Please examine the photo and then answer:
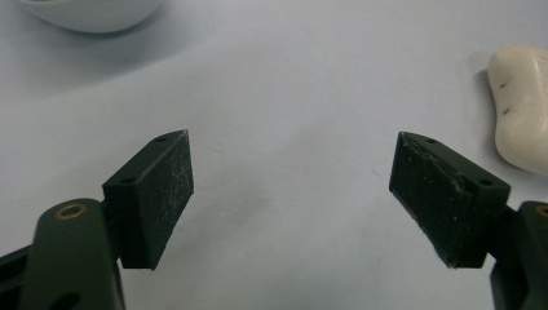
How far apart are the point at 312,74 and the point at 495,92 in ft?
0.424

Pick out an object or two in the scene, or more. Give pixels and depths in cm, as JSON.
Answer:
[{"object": "soap", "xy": [521, 106], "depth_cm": 17.1}]

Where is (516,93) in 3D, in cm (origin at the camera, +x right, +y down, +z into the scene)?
(15.4, -3.9, 17.7)

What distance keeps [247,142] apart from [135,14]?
3.73 inches

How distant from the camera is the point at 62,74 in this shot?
0.156m

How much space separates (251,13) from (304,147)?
10.8cm

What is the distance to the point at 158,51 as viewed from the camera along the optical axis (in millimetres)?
172

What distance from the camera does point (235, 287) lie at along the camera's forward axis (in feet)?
0.422

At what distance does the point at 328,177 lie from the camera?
158mm

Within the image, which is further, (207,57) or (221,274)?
(207,57)

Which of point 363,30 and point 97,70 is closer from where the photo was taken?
point 97,70

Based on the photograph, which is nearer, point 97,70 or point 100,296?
point 100,296

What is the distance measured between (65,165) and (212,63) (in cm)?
9.8

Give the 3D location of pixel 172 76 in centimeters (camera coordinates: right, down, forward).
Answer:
(-6.1, -4.7, 16.7)

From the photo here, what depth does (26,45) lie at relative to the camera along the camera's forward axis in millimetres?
159

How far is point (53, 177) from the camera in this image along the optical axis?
0.438 ft

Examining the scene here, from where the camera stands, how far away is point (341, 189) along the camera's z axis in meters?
0.157

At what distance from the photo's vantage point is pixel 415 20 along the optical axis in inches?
8.86
